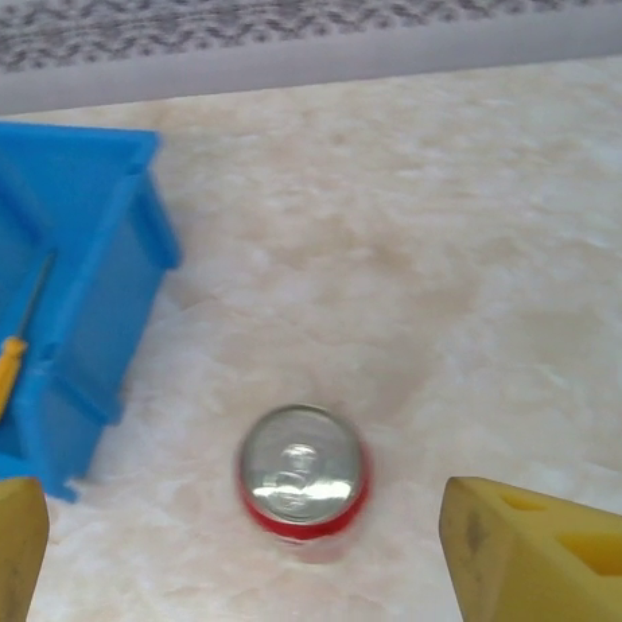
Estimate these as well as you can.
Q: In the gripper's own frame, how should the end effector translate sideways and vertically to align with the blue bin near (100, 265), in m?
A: Left by 0.085m / down by 0.046m.
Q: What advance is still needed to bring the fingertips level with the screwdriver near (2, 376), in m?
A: 0.264m.
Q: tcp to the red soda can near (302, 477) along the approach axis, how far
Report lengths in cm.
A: 10.9cm.
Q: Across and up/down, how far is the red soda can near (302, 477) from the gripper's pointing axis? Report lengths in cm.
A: Right by 2.7cm / down by 9.9cm.
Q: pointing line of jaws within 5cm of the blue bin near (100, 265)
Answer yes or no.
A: No.
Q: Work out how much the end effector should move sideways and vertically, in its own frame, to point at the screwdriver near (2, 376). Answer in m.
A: Left by 0.178m / down by 0.147m.
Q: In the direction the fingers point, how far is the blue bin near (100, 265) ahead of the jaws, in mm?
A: 230mm.
